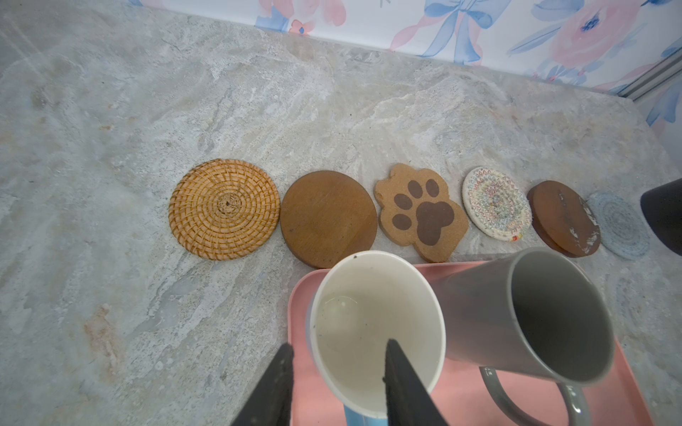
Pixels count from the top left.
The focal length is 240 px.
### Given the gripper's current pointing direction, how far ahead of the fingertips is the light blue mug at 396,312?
7.5 cm.

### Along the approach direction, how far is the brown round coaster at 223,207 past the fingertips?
16.6 cm.

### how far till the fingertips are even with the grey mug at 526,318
8.8 cm.

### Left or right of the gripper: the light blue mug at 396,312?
Right.

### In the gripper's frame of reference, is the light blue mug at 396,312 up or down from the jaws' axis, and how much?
5.8 cm down.

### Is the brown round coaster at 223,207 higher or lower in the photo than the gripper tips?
Higher.

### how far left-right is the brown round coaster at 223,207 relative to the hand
11.3 cm left.

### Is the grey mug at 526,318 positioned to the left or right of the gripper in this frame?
Right.

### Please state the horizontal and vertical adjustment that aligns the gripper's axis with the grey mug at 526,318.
17.0 cm right, 8.0 cm down.

